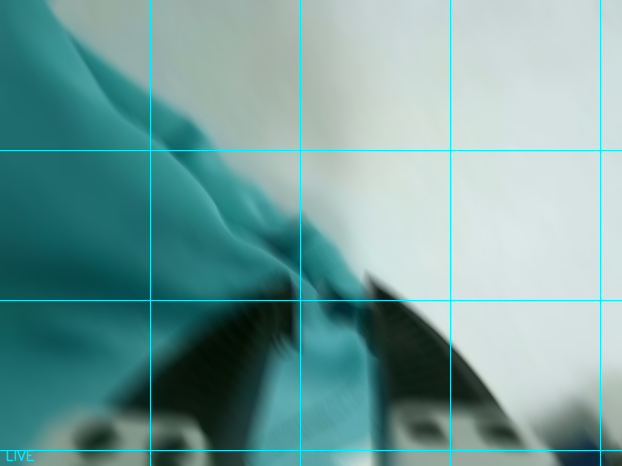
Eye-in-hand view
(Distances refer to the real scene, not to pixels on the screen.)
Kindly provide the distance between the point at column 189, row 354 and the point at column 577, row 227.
About 15.3 centimetres
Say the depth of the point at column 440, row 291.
About 17.1 centimetres
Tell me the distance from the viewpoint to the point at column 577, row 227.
About 17.3 centimetres
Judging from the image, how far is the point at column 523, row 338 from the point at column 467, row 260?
About 4.3 centimetres
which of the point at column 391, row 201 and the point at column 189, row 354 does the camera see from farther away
The point at column 391, row 201
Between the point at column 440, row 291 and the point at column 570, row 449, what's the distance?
About 9.8 centimetres
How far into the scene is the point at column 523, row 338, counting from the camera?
About 18.0 centimetres
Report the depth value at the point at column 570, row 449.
About 19.2 centimetres
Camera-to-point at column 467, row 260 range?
About 16.9 centimetres
